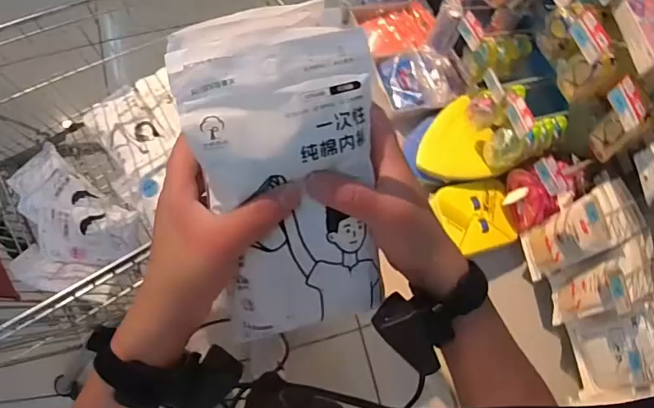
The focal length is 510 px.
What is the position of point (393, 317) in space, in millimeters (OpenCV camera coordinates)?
(49, 80, 349)

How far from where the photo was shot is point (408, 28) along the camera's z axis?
63.74 inches

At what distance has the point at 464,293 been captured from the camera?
0.36 metres

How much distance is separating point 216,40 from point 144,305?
18.3 centimetres

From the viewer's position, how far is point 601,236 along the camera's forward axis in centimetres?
94.6

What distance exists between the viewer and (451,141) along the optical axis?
4.567ft

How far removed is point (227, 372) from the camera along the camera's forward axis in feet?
1.14

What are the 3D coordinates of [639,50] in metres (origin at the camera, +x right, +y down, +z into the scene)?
(0.585, -0.250, 0.758)

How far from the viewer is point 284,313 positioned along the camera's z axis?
352 millimetres

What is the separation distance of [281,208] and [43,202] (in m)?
0.77

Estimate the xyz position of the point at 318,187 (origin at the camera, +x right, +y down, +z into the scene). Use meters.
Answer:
(-0.005, -0.011, 0.333)

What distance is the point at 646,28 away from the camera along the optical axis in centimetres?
73.3

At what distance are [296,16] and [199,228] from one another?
162mm

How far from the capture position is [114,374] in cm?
30.0

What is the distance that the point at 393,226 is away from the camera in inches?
13.03
